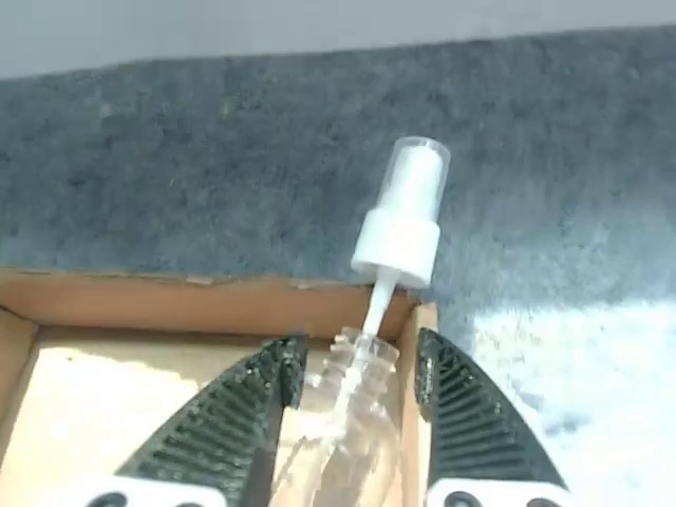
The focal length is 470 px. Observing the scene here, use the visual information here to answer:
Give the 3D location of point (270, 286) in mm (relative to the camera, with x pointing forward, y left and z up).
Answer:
(149, 25, -10)

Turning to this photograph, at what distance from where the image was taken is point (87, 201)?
0.687 feet

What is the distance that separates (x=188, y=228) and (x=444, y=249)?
106 millimetres

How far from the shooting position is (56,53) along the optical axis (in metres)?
0.23

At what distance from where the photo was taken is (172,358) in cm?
17.3

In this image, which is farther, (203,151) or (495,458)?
(203,151)

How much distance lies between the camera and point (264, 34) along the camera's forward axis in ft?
0.76

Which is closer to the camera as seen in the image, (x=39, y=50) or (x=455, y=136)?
(x=455, y=136)

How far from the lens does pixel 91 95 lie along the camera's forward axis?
23.7 cm

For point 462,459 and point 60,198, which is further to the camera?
point 60,198

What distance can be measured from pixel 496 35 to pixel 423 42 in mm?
36

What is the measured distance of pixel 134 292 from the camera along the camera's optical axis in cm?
15.6

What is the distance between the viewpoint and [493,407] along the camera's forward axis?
0.10 metres

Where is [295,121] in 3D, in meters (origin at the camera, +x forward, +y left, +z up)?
(0.221, 0.026, 0.061)

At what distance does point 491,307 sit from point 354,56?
14.3 centimetres

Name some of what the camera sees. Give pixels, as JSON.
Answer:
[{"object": "bottle", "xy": [340, 424]}]

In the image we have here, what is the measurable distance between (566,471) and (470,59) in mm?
182

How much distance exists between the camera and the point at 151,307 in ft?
0.54
